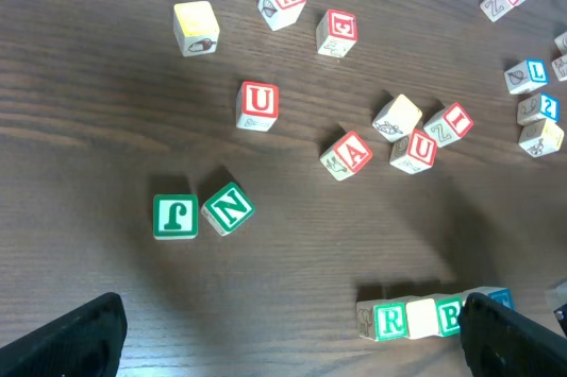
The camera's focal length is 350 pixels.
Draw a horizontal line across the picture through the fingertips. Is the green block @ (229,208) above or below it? above
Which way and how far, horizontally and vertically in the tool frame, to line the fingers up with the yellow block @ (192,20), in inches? 3.1 inches to the left / 2.9 inches up
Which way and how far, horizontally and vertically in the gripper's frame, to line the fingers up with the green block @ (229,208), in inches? 1.8 inches to the left / 2.1 inches down
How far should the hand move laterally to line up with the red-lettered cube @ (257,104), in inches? 1.0 inches to the left
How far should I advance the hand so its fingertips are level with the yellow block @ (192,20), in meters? 0.243 meters
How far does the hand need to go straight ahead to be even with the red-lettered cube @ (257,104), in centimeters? 21.8 centimeters
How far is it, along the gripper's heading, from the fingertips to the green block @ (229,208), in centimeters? 15.8 centimeters
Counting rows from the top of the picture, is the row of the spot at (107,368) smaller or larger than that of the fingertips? larger
